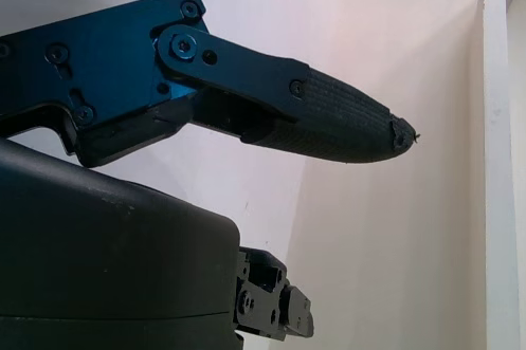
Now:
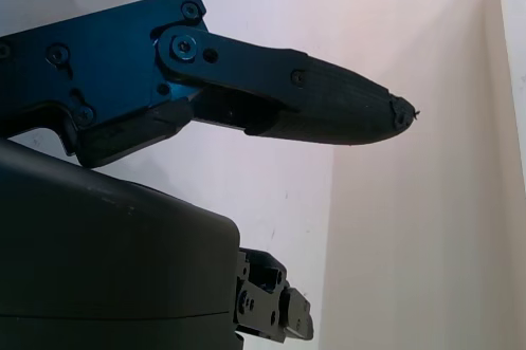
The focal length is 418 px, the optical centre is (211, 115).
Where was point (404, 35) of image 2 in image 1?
[390, 57]
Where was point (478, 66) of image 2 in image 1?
[459, 95]
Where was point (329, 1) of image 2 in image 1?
[315, 17]
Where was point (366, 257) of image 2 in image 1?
[330, 272]
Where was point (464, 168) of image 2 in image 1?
[434, 194]
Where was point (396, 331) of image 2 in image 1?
[351, 348]
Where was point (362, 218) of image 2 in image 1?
[330, 233]
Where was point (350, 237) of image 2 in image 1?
[317, 251]
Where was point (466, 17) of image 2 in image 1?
[451, 46]
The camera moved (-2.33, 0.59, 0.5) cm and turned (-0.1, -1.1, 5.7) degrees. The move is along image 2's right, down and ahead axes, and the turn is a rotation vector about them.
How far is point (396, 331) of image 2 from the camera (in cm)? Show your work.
Match in image 1: (351, 348)
Lens distortion: small
Without the rotation = (351, 348) rotated by (0.1, 1.1, -5.7) degrees = (382, 333)
Parallax in x = 382 - 396 = -14 px
Pixels from centre = 382 - 211 = 171 px
Depth = (focal length * move right - pixels from centre * move ahead) / parallax = (418 * (-2.33) - 171 * 0.5) / (-14) = (-973.94 - 85.5) / (-14) = -1059.44 / (-14) = 75.7 cm
